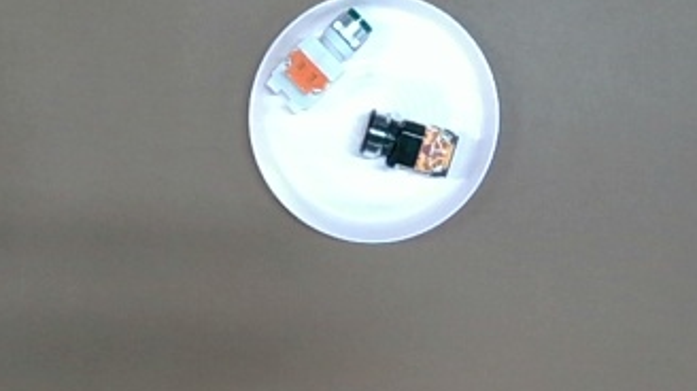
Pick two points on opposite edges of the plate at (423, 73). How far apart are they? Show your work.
Physical span ~ 18.5 cm
Opposite edges: (249, 116), (498, 116)
Span in pixels = 498 - 249 = 249 px
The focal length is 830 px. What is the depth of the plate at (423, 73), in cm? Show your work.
Depth = focal length * physical span / span in pixels = 830 * 18.5 / 249 = 61.7 cm
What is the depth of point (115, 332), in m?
0.655
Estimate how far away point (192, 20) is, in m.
0.619
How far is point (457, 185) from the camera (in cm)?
62.1
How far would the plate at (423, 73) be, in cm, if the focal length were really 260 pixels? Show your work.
Depth = focal length * physical span / span in pixels = 260 * 18.5 / 249 = 19.3 cm
